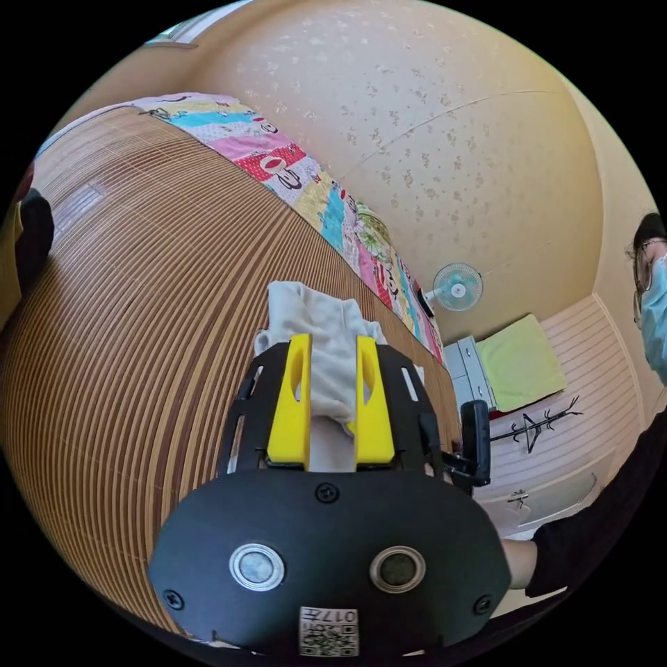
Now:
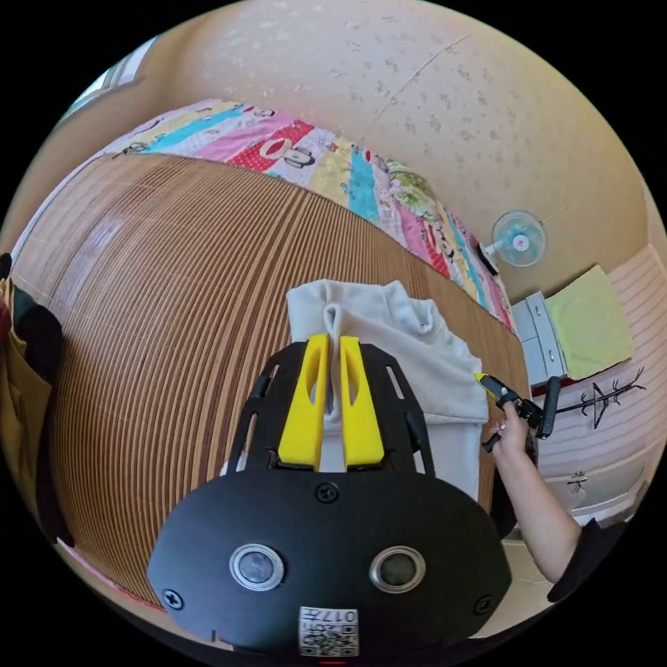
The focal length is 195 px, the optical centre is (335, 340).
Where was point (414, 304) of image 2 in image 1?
[363, 321]
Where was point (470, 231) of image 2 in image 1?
[414, 277]
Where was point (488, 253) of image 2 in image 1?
[427, 297]
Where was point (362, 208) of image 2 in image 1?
[331, 237]
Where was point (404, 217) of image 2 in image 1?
[361, 254]
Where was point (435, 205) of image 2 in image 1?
[389, 249]
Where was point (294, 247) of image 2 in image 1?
[277, 252]
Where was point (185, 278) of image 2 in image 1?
[185, 246]
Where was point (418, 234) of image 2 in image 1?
[371, 270]
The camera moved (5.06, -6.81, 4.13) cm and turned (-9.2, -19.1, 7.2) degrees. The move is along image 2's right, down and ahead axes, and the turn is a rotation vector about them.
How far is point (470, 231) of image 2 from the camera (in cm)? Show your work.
In image 1: (414, 277)
Lens distortion: too large to triangulate
Depth: about 116.6 cm
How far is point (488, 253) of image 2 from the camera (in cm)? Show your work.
In image 1: (427, 297)
Lens distortion: too large to triangulate
Depth: about 108.3 cm
